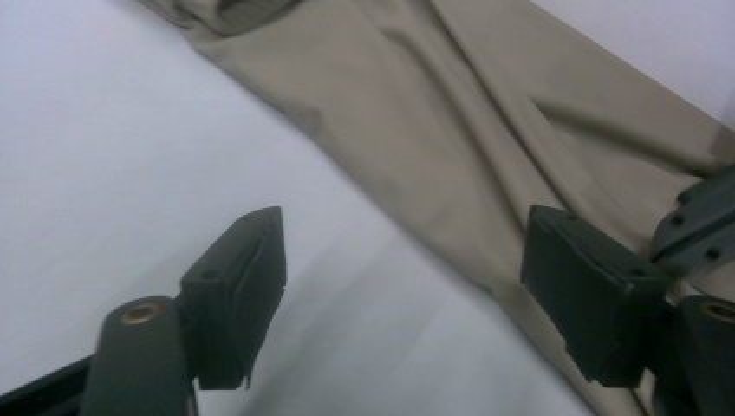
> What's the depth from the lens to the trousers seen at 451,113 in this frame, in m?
0.162
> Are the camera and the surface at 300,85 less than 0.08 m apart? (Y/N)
N
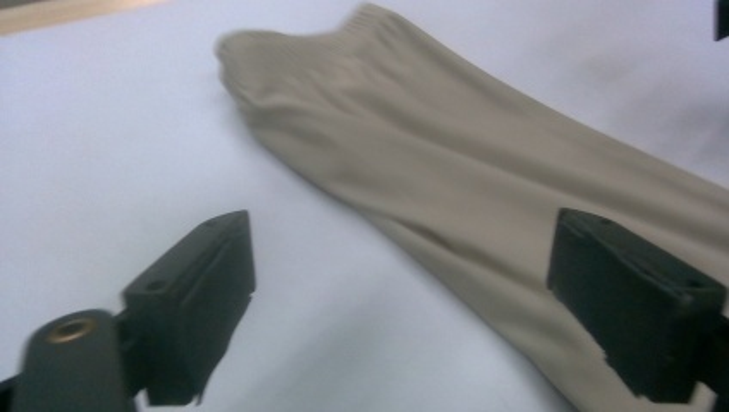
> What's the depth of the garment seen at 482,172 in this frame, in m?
0.200
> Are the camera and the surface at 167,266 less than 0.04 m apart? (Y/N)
N
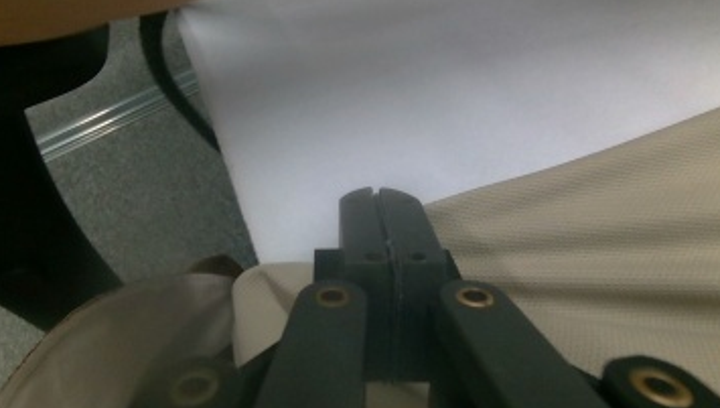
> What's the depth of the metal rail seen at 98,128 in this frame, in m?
1.131
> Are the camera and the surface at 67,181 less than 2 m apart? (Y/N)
Y
